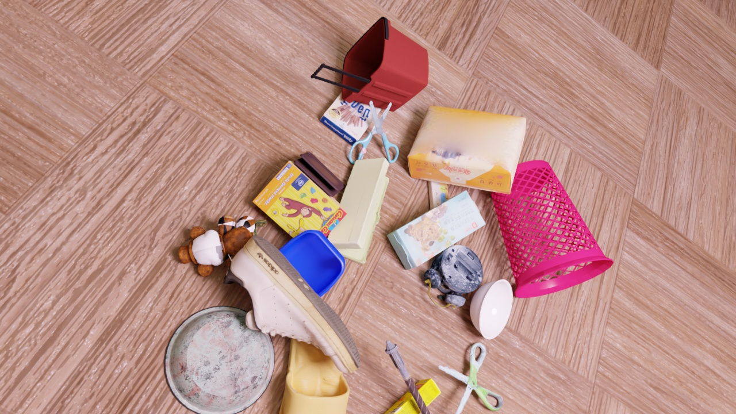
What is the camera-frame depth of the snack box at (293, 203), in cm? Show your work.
Opposite edges: (270, 180), (330, 232)
Real size parallel to the image plane ≈ 13.1 cm
Size in pixels = √((330 - 270)² + (232 - 180)²) = 79 px
Focal length ≈ 530 px
Depth = focal length × real size / size in pixels = 530 × 13.1 / 79 = 87.9 cm
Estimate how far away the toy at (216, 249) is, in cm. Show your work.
Opposite edges: (184, 263), (248, 216)
Real size parallel to the image plane ≈ 12.0 cm
Size in pixels = √((248 - 184)² + (263 - 216)²) = 79 px
Depth = focal length × real size / size in pixels = 530 × 12.0 / 79 = 80.5 cm
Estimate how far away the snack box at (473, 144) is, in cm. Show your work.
Opposite edges: (414, 140), (519, 158)
Real size parallel to the image plane ≈ 20.4 cm
Size in pixels = √((519 - 414)² + (158 - 140)²) = 107 px
Depth = focal length × real size / size in pixels = 530 × 20.4 / 107 = 101.0 cm
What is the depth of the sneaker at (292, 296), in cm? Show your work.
Opposite edges: (241, 248), (352, 372)
Real size parallel to the image plane ≈ 23.8 cm
Size in pixels = √((352 - 241)² + (372 - 248)²) = 166 px
Depth = focal length × real size / size in pixels = 530 × 23.8 / 166 = 76.0 cm
